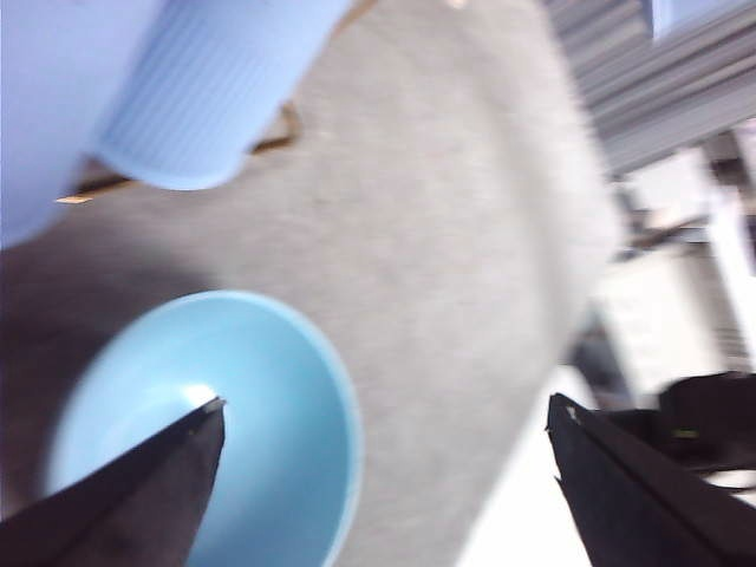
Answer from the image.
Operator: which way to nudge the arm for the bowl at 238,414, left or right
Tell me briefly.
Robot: Left, I think.
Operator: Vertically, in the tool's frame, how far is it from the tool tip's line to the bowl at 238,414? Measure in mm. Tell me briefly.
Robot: You need 70 mm down.
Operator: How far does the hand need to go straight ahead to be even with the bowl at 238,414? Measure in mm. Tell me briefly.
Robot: 103 mm along the approach axis.
